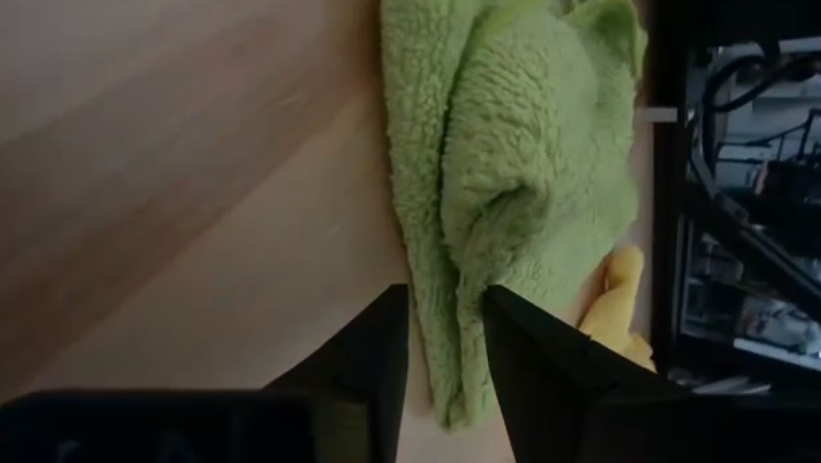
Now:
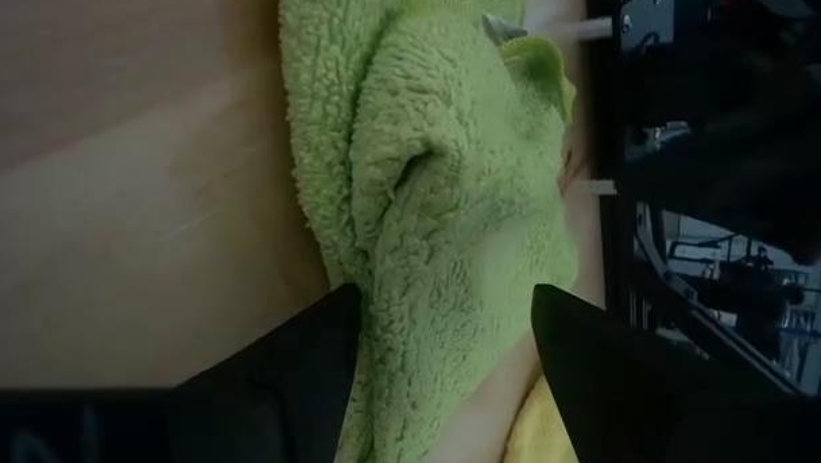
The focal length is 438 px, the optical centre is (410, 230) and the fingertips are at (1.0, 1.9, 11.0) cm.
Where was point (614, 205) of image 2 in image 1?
[671, 131]
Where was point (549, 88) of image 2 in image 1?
[620, 40]
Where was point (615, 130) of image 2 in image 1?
[679, 54]
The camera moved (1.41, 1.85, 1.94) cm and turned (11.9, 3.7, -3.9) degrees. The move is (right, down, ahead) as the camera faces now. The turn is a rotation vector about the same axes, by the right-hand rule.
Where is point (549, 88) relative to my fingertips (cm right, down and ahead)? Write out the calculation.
Same point in image 1: (620, 40)
Lens distortion: small
Corrected for the turn = (620, 40) rotated by (-11.9, -3.7, 3.9) degrees = (583, 156)
Disparity in y = 156 − 88 = 68 px
Pixels from centre = 156 − 230 = -74 px
Depth = (focal length × move down − pixels from centre × move ahead) / disparity = (438 × 1.85 − (-74) × 1.94) / 68 = (810.3 − (-143.56)) / 68 = 953.86 / 68 = 14.0 cm
Right of the camera = (x − centre x) × depth / focal length = (549 − 410) × 14.0 / 438 = 4.4 cm
Down from the camera = (y − centre y) × depth / focal length = (88 − 230) × 14.0 / 438 = -4.5 cm
Offset = (right, down, depth) − fingertips = (4.4, -4.5, 14.0) − (1.0, 1.9, 11.0) = (3.4, -6.4, 3.0) cm
Is that point where the fingertips would close? no
